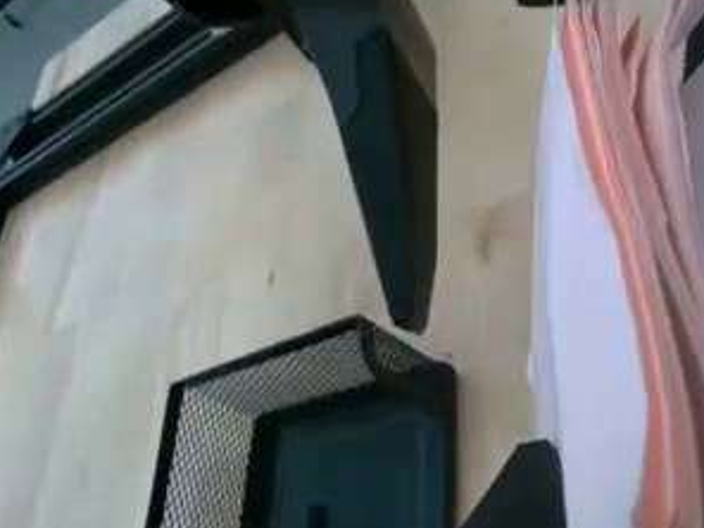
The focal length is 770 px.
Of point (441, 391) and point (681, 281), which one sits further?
point (441, 391)

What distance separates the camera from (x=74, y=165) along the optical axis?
0.637 meters

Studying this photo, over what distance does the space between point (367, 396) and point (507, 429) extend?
0.215 feet

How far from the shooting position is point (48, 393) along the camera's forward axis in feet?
1.656

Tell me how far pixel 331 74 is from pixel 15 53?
436.0 centimetres

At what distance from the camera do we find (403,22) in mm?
145

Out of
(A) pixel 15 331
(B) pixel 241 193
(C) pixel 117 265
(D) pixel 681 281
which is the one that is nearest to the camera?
(D) pixel 681 281

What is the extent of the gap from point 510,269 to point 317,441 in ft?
0.350

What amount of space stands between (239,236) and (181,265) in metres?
0.047

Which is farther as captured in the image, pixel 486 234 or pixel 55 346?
pixel 55 346

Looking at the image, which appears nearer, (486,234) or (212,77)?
(486,234)

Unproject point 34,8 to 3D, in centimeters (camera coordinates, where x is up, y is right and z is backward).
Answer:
(123.4, -151.1, -423.1)

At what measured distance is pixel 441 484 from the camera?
26.6cm

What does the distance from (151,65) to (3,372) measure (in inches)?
9.10

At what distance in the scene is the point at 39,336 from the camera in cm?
55.1

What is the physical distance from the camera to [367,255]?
0.354 metres

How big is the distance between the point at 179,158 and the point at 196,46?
0.076 m

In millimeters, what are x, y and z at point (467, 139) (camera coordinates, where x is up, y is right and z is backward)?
(55, 52, -342)

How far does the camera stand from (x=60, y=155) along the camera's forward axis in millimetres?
634

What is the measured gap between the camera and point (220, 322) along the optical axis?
1.354ft

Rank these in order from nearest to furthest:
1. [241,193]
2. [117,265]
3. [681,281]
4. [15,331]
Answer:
[681,281]
[241,193]
[117,265]
[15,331]

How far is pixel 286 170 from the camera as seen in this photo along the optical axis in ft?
1.417

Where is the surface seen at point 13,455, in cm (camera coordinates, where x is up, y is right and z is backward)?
(-11.8, -20.2, -50.2)
